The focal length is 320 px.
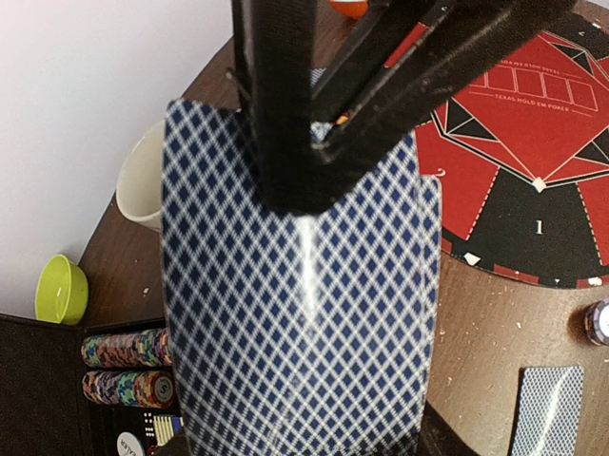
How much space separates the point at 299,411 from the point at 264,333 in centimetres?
2.0

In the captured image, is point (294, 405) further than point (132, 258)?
No

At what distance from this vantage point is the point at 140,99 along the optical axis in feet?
1.365

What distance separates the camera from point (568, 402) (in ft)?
0.609

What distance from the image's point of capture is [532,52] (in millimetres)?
304

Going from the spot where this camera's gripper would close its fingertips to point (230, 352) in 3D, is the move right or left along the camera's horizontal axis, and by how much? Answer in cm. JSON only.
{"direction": "left", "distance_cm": 1.8}

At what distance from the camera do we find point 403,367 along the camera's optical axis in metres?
0.065

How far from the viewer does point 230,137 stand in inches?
2.27

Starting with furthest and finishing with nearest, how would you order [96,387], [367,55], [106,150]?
[106,150] → [96,387] → [367,55]

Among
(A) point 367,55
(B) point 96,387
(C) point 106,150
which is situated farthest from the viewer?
(C) point 106,150

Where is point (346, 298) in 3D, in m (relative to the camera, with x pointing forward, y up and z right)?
(0.064, -0.013, 0.007)

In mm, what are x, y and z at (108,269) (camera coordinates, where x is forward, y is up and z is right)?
(384, -45, -289)

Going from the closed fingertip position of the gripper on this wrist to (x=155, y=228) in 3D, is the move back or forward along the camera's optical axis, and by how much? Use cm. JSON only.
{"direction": "forward", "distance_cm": 11.7}

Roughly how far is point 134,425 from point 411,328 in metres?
0.375

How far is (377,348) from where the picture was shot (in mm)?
65

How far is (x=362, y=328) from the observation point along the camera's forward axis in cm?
6.4

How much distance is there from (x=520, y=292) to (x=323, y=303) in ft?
0.813

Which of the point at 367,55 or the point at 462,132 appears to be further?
the point at 462,132

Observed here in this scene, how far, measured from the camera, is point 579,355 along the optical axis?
7.76 inches

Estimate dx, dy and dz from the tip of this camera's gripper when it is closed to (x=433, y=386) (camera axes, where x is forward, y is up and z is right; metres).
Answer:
(0.139, -0.071, 0.098)

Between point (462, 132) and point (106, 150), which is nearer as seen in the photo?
point (462, 132)

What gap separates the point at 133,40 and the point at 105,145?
0.546 feet

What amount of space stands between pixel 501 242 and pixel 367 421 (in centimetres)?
24.5

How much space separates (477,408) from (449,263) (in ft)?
0.420

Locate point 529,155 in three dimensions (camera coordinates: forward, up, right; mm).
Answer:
(267, 83, 219)

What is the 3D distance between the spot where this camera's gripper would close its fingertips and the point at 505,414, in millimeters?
214

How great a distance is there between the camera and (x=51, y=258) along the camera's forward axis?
364 millimetres
